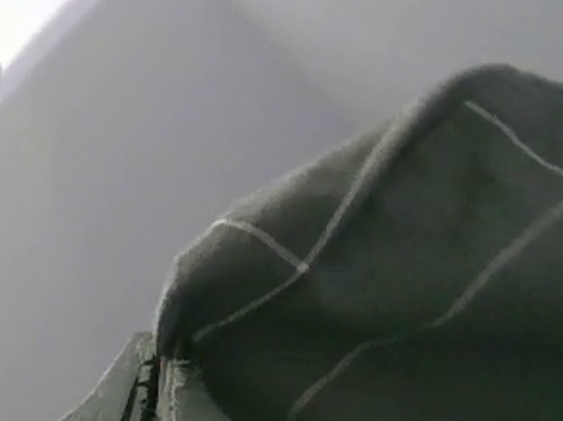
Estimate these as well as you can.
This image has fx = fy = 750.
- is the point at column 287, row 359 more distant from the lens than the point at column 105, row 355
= No
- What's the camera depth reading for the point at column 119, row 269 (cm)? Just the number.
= 89.0
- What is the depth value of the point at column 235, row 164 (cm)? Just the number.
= 97.3
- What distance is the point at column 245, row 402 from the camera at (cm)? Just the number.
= 15.4
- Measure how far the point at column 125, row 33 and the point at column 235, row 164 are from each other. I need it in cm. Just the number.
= 22.1
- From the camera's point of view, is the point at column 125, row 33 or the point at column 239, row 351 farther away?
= point at column 125, row 33
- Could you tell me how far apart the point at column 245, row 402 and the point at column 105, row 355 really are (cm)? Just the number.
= 73.6
